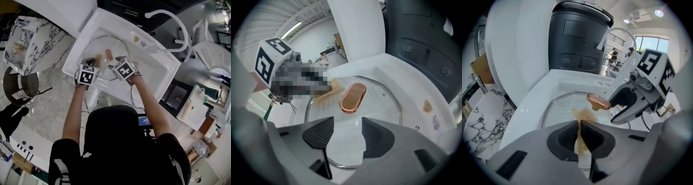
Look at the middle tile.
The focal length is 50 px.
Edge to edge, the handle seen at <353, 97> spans 0.04 metres.
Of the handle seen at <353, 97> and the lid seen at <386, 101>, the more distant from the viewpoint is the lid.
